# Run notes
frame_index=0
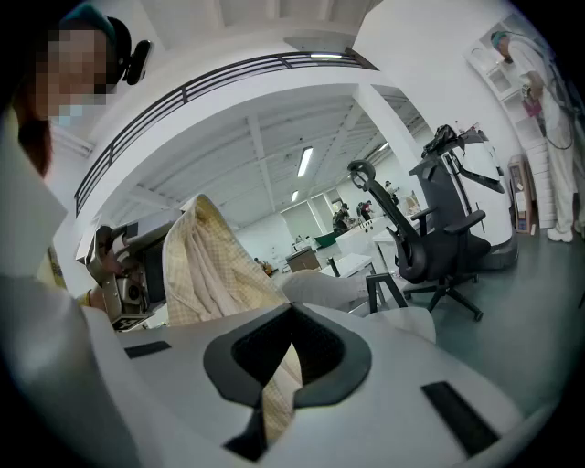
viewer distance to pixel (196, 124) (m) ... 0.98
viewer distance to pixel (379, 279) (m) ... 0.55
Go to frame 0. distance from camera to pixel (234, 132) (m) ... 1.60
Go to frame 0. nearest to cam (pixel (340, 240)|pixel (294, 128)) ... pixel (294, 128)
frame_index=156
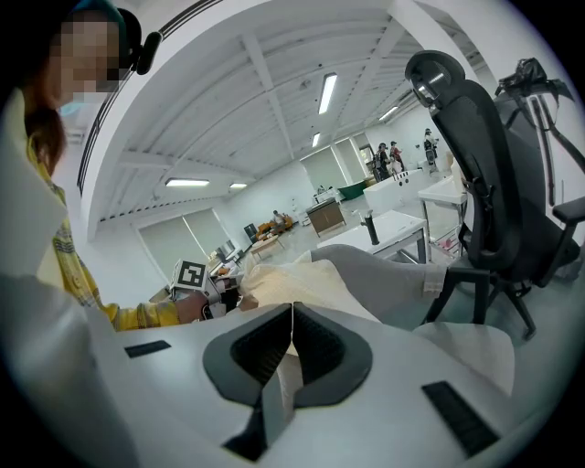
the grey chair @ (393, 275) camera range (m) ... 0.30
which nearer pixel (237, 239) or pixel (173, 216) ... pixel (173, 216)
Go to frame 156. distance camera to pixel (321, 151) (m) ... 4.59
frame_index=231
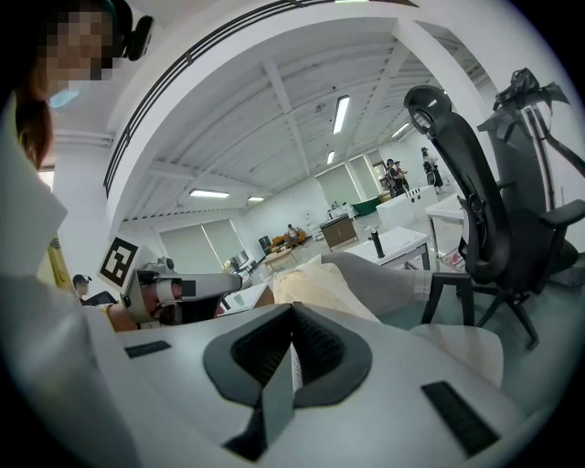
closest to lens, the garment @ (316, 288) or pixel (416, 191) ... garment @ (316, 288)
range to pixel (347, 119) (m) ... 2.65
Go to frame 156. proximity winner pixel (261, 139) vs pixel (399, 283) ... pixel (399, 283)
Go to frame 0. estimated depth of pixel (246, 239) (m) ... 5.12
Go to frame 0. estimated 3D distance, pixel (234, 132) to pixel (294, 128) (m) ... 1.02
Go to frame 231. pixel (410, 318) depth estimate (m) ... 0.34
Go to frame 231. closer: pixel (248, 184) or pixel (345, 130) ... pixel (345, 130)
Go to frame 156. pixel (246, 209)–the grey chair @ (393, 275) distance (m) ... 5.13
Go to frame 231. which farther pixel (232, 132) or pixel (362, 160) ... pixel (362, 160)
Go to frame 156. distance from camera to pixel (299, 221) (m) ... 5.11
